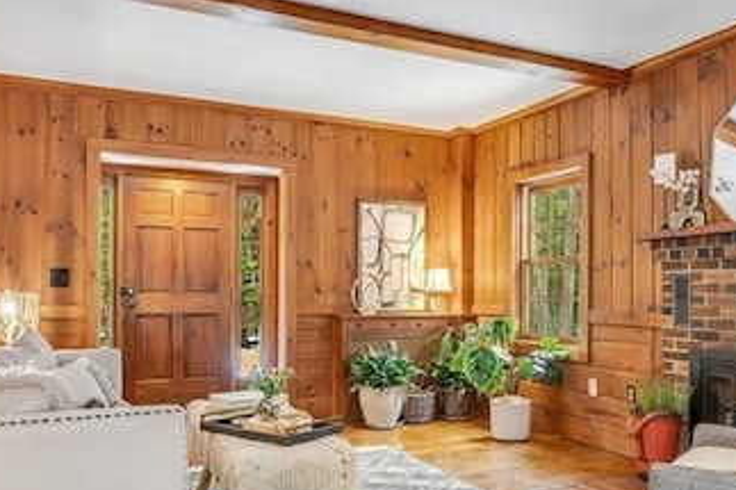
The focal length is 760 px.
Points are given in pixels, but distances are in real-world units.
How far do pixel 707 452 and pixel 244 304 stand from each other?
4.49 metres

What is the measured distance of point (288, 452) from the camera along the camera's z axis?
2561 mm

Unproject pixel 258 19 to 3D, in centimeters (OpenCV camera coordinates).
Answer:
(-51, -108, 378)

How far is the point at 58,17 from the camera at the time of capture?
13.5 feet

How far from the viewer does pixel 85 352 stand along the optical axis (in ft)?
14.2

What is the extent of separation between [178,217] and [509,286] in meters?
2.66

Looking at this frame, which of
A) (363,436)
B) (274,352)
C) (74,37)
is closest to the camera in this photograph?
(74,37)

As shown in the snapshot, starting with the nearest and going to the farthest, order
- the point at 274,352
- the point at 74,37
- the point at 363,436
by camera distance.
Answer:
1. the point at 74,37
2. the point at 363,436
3. the point at 274,352

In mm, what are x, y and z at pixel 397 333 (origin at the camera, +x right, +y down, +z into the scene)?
(247, 708, 6009)

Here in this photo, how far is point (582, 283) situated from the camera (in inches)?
196

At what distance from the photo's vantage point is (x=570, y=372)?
502cm

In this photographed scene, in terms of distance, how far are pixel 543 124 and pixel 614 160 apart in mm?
861

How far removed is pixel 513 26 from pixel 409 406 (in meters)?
2.98

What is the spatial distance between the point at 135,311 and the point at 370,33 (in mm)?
3226

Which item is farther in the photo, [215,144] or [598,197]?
[215,144]

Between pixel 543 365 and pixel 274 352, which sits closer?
pixel 543 365

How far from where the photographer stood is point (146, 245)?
6.14 meters

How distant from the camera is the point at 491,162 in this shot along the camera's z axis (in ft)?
20.1

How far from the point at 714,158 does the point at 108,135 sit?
3966mm

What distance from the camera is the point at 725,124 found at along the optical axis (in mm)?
3832

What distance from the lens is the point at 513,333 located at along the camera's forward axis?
5.47 metres

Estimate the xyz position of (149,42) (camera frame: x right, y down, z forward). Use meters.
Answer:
(-1.21, -1.13, 4.46)

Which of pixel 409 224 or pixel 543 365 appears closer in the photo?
pixel 543 365
